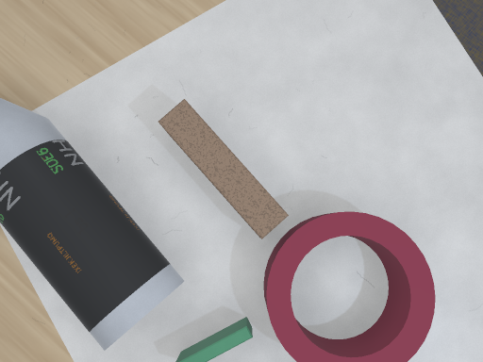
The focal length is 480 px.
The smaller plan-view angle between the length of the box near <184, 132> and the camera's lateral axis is 48 deg.
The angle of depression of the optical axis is 85 deg.
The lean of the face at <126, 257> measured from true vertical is 52 deg.
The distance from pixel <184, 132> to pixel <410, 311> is 18.4 cm.
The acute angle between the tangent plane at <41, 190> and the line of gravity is 77 deg.
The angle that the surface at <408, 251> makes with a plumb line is 90 deg.
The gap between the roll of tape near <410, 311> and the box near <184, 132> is 1.1 cm.
